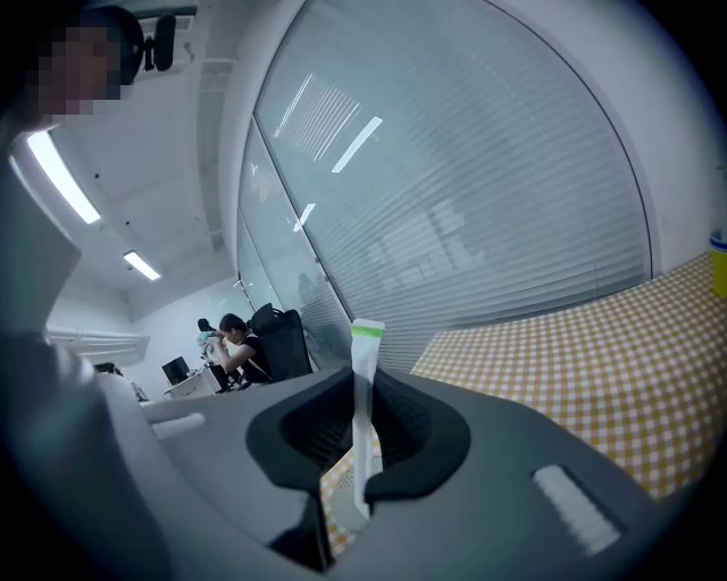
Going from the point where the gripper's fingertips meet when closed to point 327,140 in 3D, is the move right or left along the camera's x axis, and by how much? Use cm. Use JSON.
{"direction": "left", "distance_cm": 12.6}

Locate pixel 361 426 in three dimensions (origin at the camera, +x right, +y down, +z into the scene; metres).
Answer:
(-0.001, 0.094, 0.096)

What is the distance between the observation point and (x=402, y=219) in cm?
47.9

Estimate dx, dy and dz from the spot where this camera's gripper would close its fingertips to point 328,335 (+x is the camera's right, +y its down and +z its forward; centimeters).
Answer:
(-23.7, 30.0, 107.5)

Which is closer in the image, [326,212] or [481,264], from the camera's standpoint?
[481,264]

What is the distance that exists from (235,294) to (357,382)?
5.17 m

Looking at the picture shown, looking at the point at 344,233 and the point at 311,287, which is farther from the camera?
the point at 311,287

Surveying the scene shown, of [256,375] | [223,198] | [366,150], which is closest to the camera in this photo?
[366,150]

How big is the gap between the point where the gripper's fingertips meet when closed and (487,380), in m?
0.28

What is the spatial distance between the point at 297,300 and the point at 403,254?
106.8 centimetres

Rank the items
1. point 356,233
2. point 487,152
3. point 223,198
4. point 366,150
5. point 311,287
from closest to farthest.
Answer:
1. point 487,152
2. point 366,150
3. point 356,233
4. point 311,287
5. point 223,198

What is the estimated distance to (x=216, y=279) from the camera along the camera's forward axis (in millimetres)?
3764

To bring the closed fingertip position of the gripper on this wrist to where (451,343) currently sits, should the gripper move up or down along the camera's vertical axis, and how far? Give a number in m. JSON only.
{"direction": "down", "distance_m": 0.095}

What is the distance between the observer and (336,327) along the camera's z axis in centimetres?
103.7

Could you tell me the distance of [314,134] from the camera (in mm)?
552

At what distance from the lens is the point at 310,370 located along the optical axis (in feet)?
3.06

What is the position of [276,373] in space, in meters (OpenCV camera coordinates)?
(-0.637, 0.650, 1.105)

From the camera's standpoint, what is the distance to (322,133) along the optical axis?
0.53 meters

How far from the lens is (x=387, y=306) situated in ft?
2.18

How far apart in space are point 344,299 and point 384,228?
43.5 centimetres

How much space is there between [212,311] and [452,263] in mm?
5127

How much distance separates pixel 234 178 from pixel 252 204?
2.095 ft

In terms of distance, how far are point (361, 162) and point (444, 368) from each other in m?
0.62

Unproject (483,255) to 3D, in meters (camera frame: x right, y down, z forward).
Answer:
(0.295, -0.074, 0.367)

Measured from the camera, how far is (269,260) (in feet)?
4.79

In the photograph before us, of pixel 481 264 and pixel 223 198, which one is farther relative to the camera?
pixel 223 198

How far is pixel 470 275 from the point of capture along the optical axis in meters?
0.41
